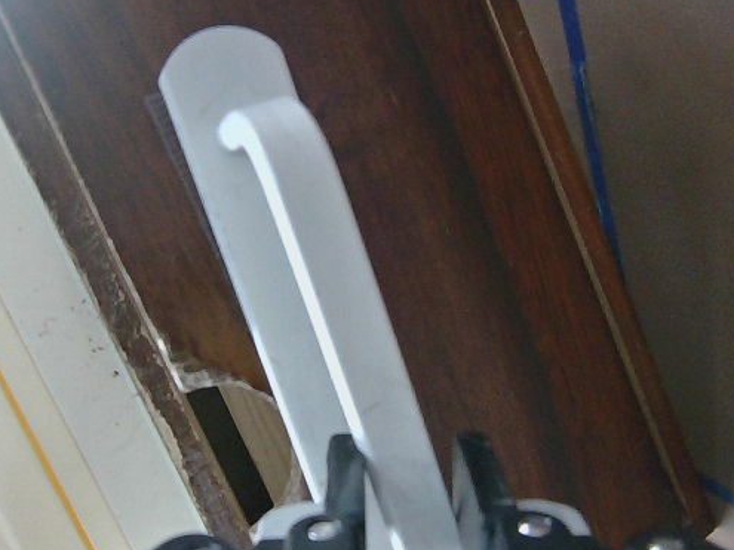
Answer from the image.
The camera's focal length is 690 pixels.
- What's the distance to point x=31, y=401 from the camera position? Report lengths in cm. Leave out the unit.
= 24.8
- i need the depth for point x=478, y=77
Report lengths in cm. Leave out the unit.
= 29.2
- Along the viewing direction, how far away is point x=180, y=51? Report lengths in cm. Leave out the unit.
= 15.6
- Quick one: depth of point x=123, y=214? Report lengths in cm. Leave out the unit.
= 25.1
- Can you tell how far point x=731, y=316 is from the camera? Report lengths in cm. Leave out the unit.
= 26.3
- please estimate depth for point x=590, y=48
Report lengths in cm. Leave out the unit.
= 26.9
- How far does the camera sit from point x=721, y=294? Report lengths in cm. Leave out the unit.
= 26.3
